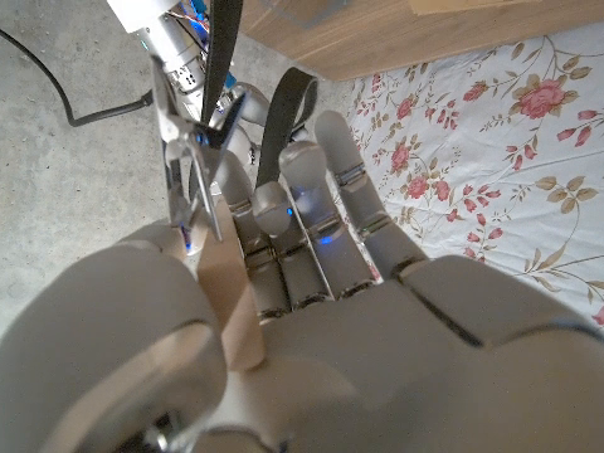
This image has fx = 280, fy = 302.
- I wonder if the spot at pixel (x=438, y=223) is further away from the camera than the spot at pixel (x=573, y=20). Write 1 for yes and 0 for no.
= 1
- Estimate the true distance between the spot at pixel (x=573, y=20) and the spot at pixel (x=573, y=139). Measure in centimetres.
= 16.2
- distance camera the spot at pixel (x=578, y=261)
Measure in centimetres.
= 42.4
- What distance separates the spot at pixel (x=573, y=139) from the camera (centimetres)?
= 45.4
- Identify whichever of the spot at pixel (x=599, y=72) and the spot at pixel (x=436, y=170) lies farther from the camera.
= spot at pixel (x=436, y=170)
- what depth is the spot at pixel (x=566, y=297) at
Measure in centimetres.
= 42.6
- Tell me the distance between the spot at pixel (x=599, y=72) and the spot at pixel (x=578, y=261). Measure in centimetres.
= 25.2
